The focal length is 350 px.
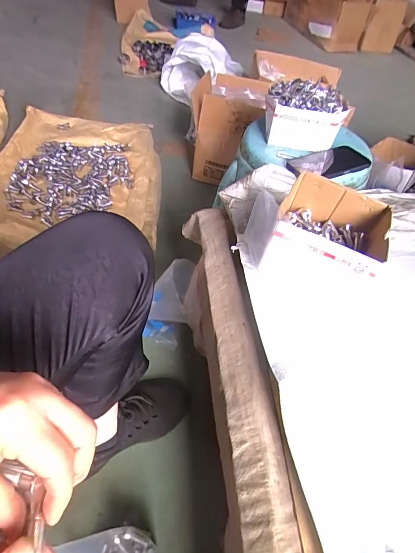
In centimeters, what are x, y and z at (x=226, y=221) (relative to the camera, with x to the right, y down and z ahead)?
(3.0, -8.9, 56.2)

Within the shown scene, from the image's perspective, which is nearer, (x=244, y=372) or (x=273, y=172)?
(x=244, y=372)

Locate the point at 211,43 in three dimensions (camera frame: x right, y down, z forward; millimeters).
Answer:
(15, -965, 1430)

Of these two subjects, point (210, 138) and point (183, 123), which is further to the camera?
point (183, 123)

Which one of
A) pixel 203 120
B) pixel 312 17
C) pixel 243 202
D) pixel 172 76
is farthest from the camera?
pixel 312 17

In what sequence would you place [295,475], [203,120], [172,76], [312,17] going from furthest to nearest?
[312,17] → [172,76] → [203,120] → [295,475]

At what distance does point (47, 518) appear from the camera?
19.9 cm

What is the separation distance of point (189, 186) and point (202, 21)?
1.661m

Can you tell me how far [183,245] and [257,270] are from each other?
1.809 ft

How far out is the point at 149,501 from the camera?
0.568 metres

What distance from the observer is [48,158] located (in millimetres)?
1178

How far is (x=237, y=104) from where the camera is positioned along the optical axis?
0.977 metres

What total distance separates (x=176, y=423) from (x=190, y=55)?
148.6cm

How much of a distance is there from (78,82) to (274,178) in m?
1.342

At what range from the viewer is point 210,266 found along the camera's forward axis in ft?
1.683

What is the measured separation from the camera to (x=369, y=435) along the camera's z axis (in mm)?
341

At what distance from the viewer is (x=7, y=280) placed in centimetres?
34.1

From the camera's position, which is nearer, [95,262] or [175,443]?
[95,262]

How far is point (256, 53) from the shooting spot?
1.284m

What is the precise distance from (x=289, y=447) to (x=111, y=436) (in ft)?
1.011

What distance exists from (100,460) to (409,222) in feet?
2.077

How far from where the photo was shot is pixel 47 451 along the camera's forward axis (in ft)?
0.620

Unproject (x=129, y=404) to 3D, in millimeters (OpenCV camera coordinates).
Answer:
(-131, 216, 583)
